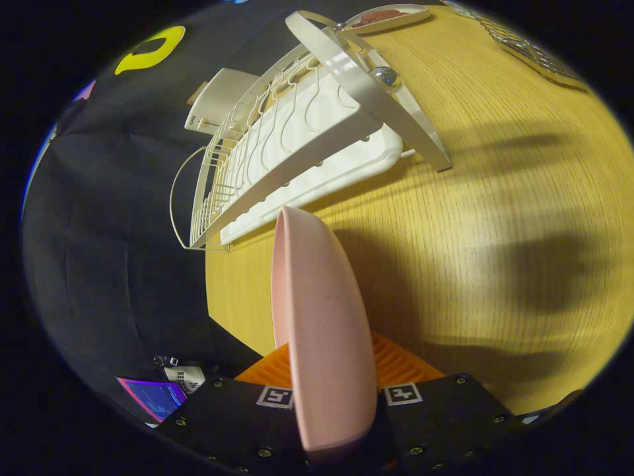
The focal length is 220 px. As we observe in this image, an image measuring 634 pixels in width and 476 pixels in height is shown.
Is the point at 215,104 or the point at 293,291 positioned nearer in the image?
the point at 293,291

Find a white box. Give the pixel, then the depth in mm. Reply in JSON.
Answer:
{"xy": [220, 100], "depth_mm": 337}

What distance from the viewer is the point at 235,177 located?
0.38 metres

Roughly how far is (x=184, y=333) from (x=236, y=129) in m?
0.95

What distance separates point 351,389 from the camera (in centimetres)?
5.3

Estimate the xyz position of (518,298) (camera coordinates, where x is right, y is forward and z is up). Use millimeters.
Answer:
(100, 69, -34)

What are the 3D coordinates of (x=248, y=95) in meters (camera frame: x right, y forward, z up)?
(-0.120, 0.268, 0.268)

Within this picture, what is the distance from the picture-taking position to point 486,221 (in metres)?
0.09

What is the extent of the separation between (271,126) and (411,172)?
28.9 cm

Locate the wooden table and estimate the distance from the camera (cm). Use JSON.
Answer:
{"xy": [505, 231], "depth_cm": 8.1}

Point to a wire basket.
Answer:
[528, 49]

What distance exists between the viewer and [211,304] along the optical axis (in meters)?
0.48

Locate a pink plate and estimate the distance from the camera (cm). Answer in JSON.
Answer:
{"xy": [320, 311], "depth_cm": 7.2}

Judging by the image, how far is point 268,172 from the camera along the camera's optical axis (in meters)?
0.12

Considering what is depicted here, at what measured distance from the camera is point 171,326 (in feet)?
2.40

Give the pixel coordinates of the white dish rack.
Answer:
(300, 145)

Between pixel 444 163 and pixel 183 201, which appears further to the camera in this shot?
pixel 183 201

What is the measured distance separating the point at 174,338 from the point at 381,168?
1.09 m

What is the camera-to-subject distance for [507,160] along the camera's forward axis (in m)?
0.08

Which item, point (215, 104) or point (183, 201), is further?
point (183, 201)

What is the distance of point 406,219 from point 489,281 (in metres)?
0.07

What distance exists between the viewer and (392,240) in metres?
0.14
